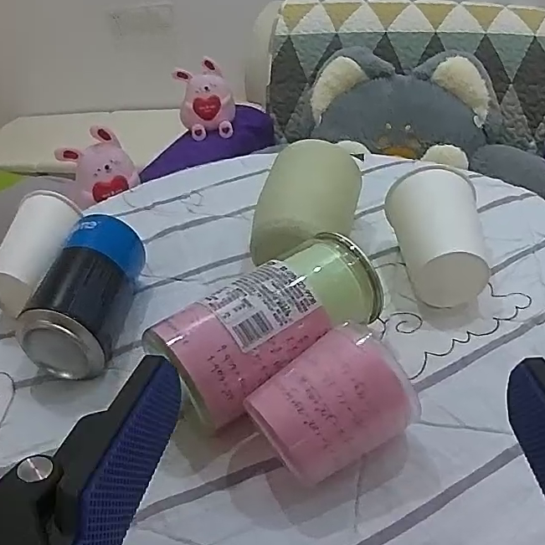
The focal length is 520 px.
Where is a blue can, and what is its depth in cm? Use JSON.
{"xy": [69, 327], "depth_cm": 27.5}
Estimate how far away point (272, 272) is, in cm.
28.7
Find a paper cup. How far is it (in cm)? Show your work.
Pixel: (432, 203)
Opposite edges: (400, 250), (480, 220)
Span in pixels = √((480 - 400)² + (250 - 220)²) = 85 px
Real span ≈ 5.9 cm
Depth = focal length · real span / span in pixels = 520 · 5.9 / 85 = 36.1 cm
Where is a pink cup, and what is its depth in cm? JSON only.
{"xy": [343, 398], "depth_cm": 22.6}
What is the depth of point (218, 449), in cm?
25.7
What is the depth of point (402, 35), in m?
1.07
